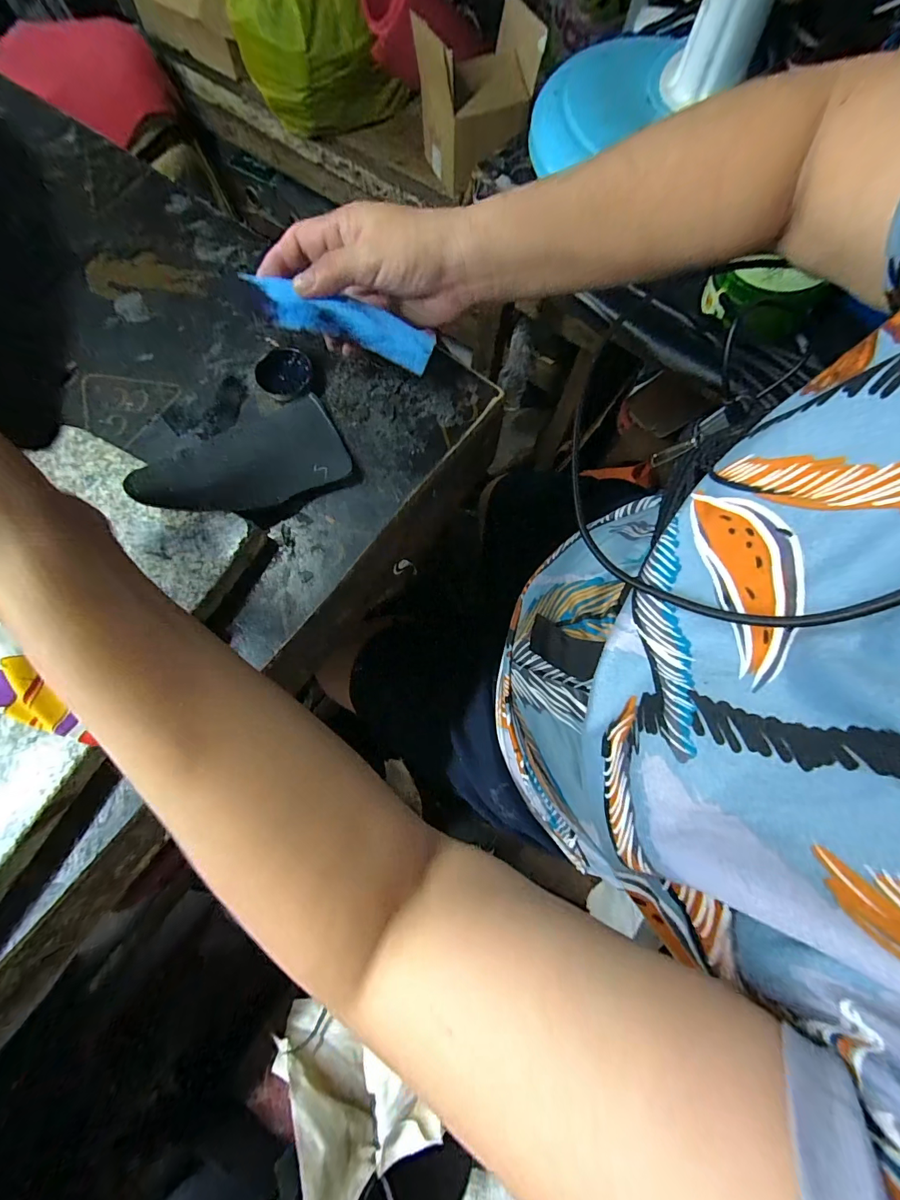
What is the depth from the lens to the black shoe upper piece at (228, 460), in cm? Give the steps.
Edges: (132, 499), (334, 424)
Physical span across the view ≈ 14.5 cm
Apparent span = sqrt((334 - 132)^2 + (499 - 424)^2) = 215 px
Focal length ≈ 430 px
Distance = focal length * physical span / apparent span = 430 * 14.5 / 215 = 29.0 cm
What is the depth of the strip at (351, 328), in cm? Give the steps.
Edges: (239, 282), (433, 350)
Physical span across the view ≈ 14.0 cm
Apparent span = sqrt((433 - 239)^2 + (350 - 282)^2) = 206 px
Distance = focal length * physical span / apparent span = 430 * 14.0 / 206 = 29.2 cm
